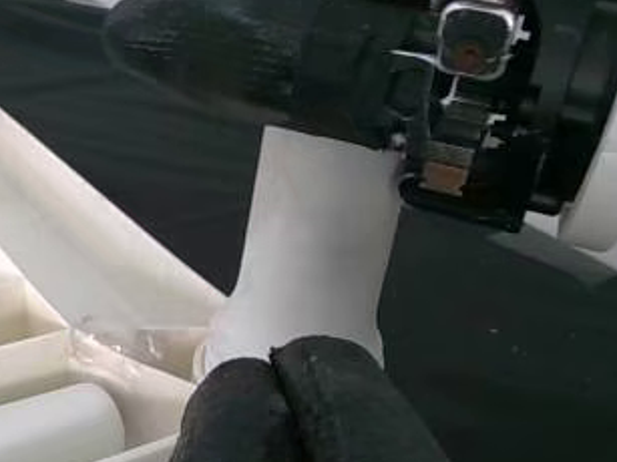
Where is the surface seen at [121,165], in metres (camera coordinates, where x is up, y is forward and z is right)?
(0.034, 0.415, -0.096)

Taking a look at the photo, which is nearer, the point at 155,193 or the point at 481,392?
the point at 481,392

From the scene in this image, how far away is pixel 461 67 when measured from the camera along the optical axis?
0.489 feet

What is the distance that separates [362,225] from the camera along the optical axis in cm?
19.2

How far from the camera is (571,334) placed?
1.188 ft

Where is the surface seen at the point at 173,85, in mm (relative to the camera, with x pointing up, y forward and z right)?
(29, 160, -27)

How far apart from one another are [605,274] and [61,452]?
1.023 ft

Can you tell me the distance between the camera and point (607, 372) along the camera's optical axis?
341mm

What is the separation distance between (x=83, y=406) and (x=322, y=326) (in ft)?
0.225

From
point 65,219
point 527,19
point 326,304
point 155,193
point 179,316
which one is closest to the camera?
point 527,19

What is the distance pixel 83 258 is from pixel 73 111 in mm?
169

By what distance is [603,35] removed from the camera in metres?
0.149

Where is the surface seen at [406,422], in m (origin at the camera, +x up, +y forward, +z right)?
(-0.018, 0.075, 0.009)

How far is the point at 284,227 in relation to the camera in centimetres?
19.5

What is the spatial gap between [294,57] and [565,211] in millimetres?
62

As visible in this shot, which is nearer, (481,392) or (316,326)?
(316,326)

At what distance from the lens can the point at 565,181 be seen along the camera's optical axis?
160 mm

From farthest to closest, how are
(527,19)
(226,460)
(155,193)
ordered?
(155,193)
(527,19)
(226,460)

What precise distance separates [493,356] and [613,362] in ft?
0.182

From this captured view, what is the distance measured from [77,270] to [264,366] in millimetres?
240

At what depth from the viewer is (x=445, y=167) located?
0.522 feet

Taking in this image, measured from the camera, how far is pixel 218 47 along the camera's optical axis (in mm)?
152

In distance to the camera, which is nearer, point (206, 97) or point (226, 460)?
point (226, 460)
